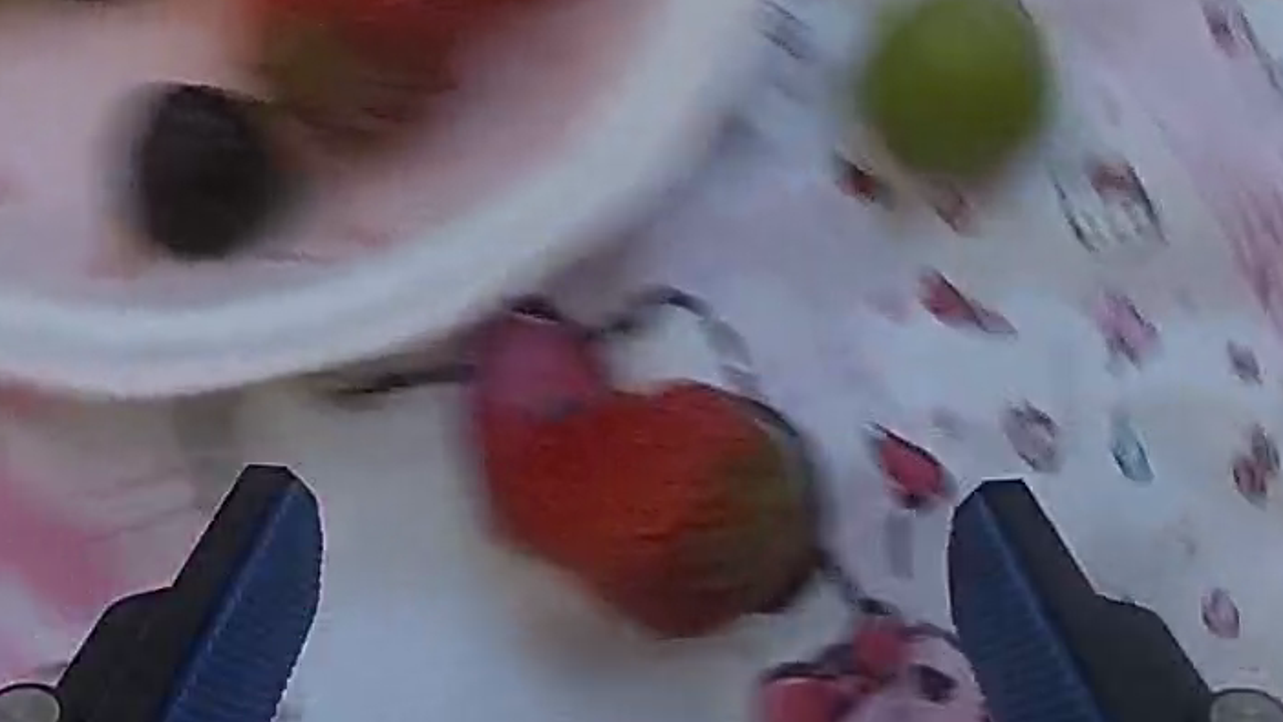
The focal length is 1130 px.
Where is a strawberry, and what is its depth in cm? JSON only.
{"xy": [646, 499], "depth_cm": 13.6}
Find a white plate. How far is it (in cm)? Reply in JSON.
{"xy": [678, 53], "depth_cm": 16.9}
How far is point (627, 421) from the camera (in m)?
0.149
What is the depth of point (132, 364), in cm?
13.1
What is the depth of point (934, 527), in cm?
15.5
